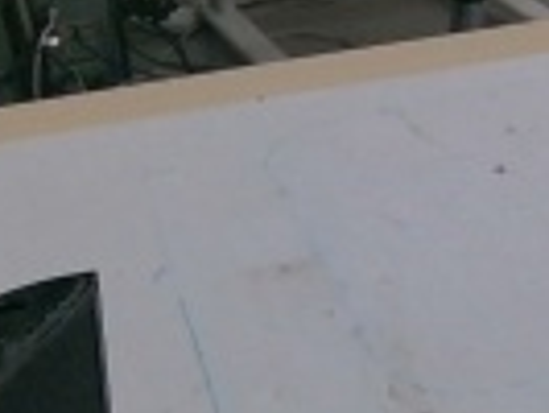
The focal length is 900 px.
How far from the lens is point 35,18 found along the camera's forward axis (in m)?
1.594

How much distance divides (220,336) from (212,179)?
97mm

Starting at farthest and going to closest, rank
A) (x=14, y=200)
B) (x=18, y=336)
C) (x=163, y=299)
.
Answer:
(x=14, y=200) > (x=163, y=299) > (x=18, y=336)

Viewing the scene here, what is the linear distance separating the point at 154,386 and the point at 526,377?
0.121 metres

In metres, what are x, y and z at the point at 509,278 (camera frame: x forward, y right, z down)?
(0.324, 0.087, 0.027)

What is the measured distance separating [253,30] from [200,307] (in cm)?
159.3

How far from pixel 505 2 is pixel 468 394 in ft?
5.798

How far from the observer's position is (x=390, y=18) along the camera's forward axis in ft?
6.760

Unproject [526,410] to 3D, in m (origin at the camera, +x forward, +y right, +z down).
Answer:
(0.272, 0.079, 0.064)

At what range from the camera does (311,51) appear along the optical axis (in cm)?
194.1

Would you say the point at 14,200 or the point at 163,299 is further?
the point at 14,200

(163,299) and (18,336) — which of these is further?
(163,299)

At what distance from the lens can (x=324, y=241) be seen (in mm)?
348

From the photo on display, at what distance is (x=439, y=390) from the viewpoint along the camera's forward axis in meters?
0.281

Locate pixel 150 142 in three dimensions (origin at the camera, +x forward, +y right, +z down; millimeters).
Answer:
(416, -55, -28)

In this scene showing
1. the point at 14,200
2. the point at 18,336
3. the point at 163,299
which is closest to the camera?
the point at 18,336

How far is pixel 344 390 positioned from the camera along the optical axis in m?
0.284

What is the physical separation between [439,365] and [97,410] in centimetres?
20.8

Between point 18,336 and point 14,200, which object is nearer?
point 18,336

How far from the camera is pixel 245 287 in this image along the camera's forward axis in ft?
1.080

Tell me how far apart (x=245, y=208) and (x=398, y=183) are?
0.065 meters

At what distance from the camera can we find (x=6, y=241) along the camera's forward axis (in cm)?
36.0

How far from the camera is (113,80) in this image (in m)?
1.744
